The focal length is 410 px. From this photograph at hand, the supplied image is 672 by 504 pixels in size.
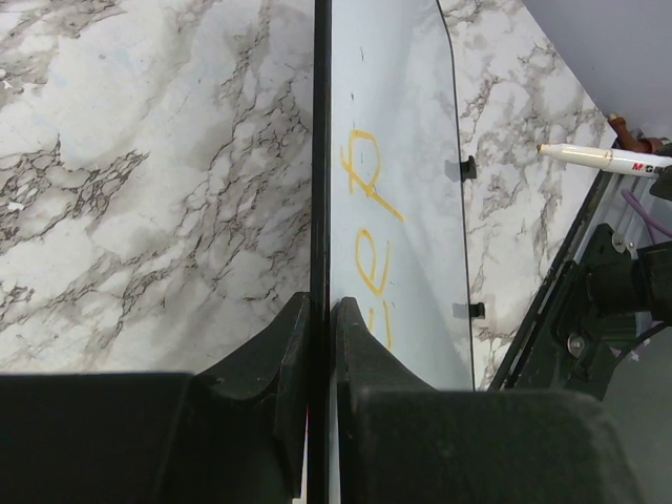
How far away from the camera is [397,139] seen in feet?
0.75

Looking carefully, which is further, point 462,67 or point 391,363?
point 462,67

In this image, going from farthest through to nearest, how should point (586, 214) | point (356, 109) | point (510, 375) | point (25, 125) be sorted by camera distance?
point (586, 214)
point (510, 375)
point (25, 125)
point (356, 109)

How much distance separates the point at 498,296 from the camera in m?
0.45

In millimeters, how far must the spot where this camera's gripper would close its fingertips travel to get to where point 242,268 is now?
194

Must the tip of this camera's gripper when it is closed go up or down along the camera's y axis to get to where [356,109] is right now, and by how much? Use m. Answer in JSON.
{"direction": "up", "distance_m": 0.083}

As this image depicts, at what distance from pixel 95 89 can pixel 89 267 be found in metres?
0.13

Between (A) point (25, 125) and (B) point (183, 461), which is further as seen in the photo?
(A) point (25, 125)

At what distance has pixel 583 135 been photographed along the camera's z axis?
1.932 ft

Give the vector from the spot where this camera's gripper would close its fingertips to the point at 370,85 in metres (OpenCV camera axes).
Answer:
(0.021, -0.101, 0.048)

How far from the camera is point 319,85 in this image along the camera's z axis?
155 millimetres

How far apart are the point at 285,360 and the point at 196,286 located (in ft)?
0.80

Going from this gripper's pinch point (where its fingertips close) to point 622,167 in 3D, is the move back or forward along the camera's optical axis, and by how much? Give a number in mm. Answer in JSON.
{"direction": "forward", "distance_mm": 29}

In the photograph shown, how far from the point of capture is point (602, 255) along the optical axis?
0.54 meters

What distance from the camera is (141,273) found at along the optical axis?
29.6cm

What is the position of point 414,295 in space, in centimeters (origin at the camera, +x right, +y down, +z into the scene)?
(4.3, 2.2, 23.3)

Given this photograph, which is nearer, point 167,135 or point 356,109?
point 356,109

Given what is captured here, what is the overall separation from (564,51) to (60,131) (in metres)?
0.67

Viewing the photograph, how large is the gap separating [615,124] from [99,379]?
0.78m

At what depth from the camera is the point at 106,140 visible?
301mm

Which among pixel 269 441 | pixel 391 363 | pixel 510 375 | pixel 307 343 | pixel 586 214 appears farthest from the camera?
pixel 586 214

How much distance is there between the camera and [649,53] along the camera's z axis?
56.6 cm

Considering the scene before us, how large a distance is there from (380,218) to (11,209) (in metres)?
0.25

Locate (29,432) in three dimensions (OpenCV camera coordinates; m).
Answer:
(-0.024, 0.014, 0.032)

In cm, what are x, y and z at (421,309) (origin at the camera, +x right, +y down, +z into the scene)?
(4.9, 3.1, 24.4)

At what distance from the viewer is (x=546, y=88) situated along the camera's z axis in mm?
570

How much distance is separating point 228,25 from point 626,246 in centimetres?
57.8
